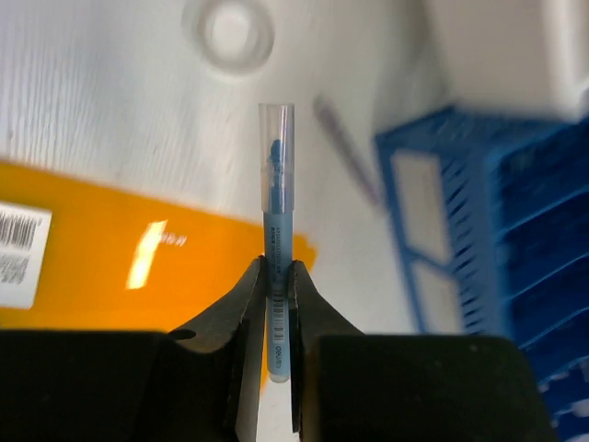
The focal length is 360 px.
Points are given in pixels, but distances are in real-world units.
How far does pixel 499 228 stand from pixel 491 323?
0.075 m

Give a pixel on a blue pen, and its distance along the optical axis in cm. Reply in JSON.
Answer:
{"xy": [276, 203], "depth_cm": 13.6}

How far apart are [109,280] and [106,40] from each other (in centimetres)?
16.8

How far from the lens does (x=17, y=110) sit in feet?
0.741

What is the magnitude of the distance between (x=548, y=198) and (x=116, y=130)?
0.301 metres

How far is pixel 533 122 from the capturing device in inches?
9.19

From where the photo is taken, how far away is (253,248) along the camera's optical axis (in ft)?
1.013

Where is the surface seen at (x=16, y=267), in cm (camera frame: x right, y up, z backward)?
(-18.8, -2.8, -24.0)

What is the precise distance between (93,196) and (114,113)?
60 mm

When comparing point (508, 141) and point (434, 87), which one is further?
point (434, 87)

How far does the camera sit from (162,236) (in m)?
0.278

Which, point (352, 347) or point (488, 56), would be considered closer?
point (352, 347)

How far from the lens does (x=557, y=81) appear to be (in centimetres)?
17.5

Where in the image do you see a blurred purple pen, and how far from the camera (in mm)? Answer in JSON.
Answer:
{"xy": [345, 147], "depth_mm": 308}

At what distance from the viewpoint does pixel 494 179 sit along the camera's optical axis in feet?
0.694

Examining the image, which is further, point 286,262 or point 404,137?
point 404,137

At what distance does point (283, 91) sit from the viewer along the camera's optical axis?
11.01 inches

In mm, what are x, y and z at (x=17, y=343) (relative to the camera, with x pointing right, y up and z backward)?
(-25, -11, -33)

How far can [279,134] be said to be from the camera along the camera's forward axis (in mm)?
129
